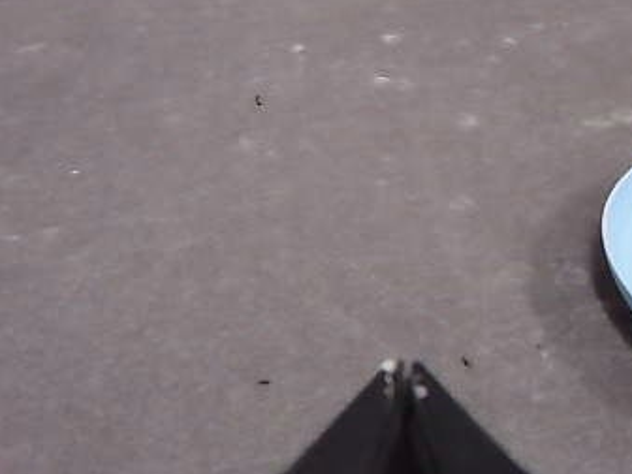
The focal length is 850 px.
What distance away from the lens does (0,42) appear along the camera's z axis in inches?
25.66

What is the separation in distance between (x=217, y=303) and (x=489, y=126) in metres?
0.196

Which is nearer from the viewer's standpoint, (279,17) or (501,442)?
(501,442)

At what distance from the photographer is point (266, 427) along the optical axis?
29.4 cm

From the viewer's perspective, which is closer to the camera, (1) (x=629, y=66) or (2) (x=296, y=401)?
(2) (x=296, y=401)

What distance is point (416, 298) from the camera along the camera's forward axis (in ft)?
1.128

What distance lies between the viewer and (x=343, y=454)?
10.0 centimetres

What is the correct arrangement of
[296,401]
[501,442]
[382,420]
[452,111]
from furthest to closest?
[452,111] → [296,401] → [501,442] → [382,420]

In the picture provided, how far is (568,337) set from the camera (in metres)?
0.313

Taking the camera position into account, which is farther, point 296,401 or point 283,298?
point 283,298

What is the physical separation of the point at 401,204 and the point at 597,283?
0.106m

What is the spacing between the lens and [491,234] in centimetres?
37.7

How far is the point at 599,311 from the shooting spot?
0.324 metres

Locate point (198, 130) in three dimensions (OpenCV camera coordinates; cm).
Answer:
(-6.6, -6.1, 49.5)

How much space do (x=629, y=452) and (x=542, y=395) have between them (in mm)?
36

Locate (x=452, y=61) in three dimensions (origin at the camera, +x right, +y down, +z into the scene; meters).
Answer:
(0.089, -0.115, 0.549)

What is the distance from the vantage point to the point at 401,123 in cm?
48.1

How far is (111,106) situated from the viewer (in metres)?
0.535

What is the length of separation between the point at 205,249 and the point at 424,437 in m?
0.294

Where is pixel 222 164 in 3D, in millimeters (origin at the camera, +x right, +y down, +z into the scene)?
(-49, -38, 459)

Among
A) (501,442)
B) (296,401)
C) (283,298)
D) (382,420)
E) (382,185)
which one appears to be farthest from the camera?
(382,185)

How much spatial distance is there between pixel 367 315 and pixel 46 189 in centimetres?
20.1

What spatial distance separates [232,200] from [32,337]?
0.117m
